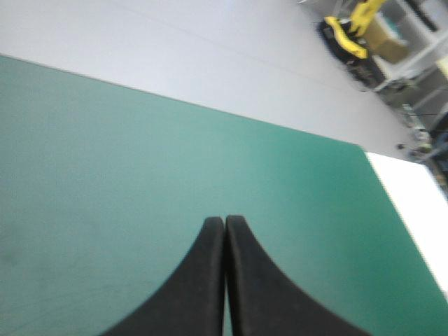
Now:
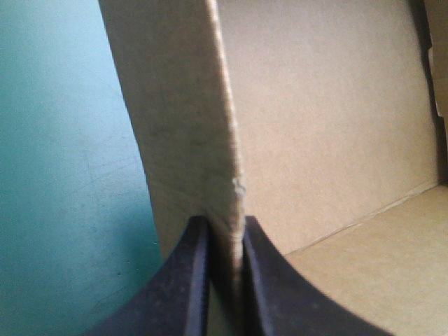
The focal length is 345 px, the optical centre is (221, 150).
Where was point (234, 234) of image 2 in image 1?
moved
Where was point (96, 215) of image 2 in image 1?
out of view
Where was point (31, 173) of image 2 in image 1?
out of view
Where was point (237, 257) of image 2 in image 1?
moved
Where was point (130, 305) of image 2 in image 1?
on the gripper
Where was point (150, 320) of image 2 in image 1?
on the gripper
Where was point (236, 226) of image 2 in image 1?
moved
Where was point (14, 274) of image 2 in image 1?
out of view
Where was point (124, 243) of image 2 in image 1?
out of view
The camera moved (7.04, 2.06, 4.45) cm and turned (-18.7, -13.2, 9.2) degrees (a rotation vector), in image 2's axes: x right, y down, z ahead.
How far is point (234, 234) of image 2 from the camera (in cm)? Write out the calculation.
Match in image 1: it moved, so can't triangulate
Depth by eye ≈ 10.1 cm
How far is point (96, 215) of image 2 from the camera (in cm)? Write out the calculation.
Match in image 1: out of view, so can't triangulate
Depth by eye ≈ 34.6 cm
